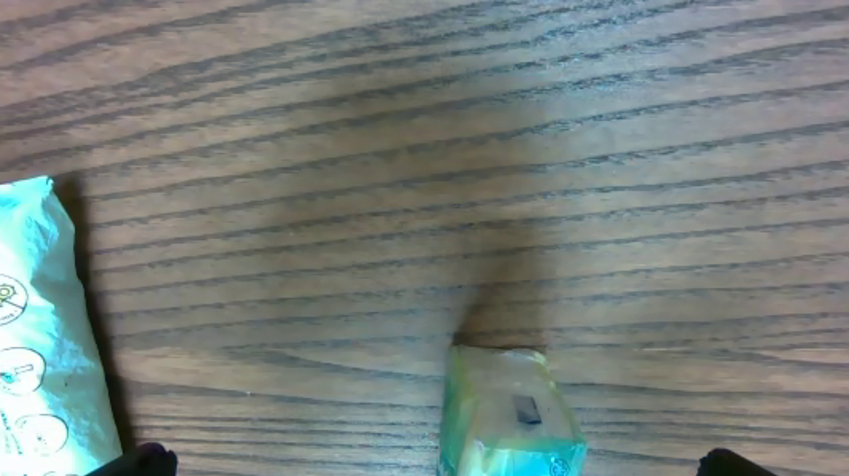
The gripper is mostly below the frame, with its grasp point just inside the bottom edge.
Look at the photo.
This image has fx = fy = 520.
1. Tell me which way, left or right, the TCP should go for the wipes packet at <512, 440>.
My answer: right.
